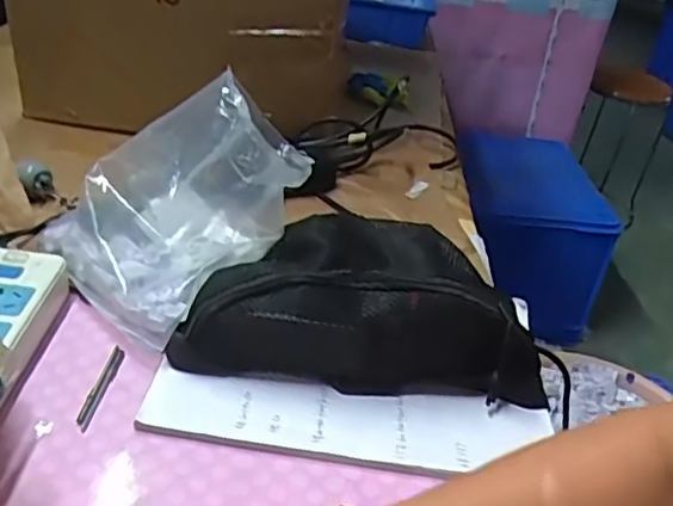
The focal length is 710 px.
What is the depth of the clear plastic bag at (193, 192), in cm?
61.9
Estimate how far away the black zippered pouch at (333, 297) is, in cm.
55.9
